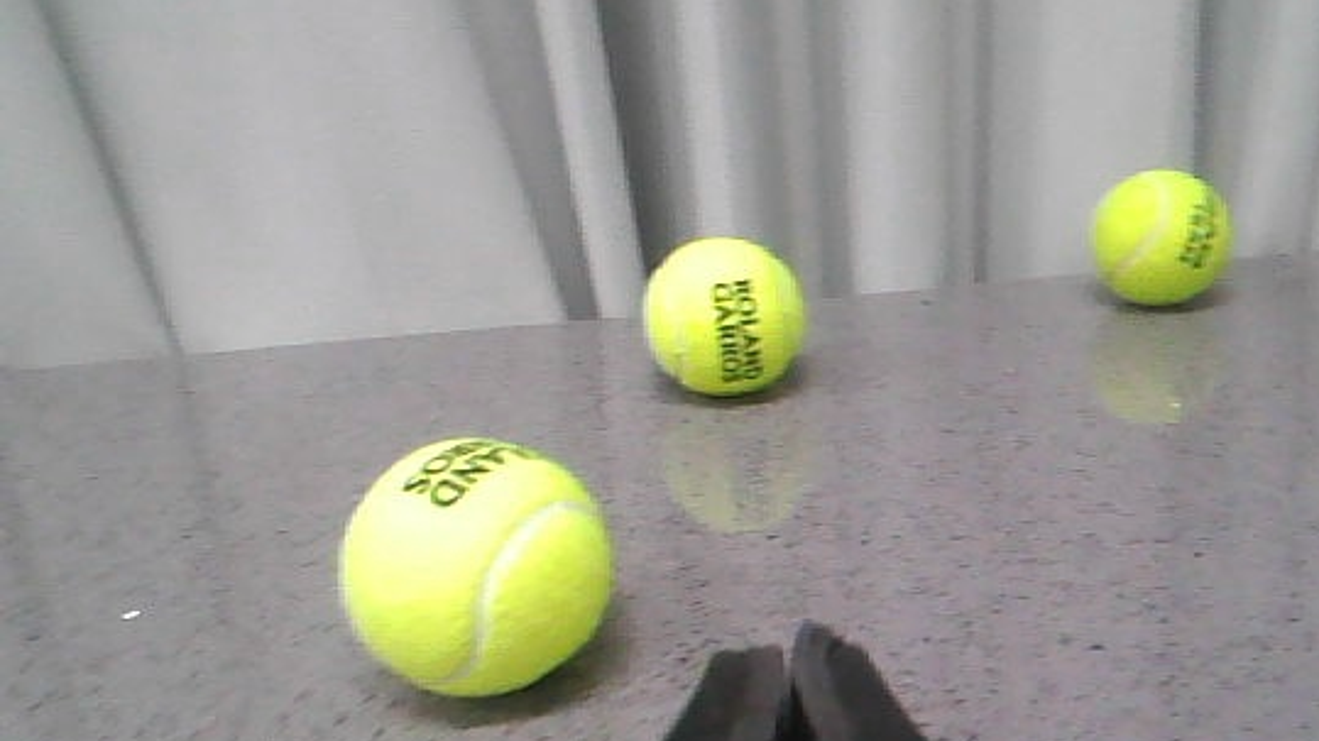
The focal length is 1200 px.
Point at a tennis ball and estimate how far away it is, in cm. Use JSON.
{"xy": [475, 563], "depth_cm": 28.7}
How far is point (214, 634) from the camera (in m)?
0.360
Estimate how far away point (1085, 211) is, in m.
0.664
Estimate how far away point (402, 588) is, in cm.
28.9
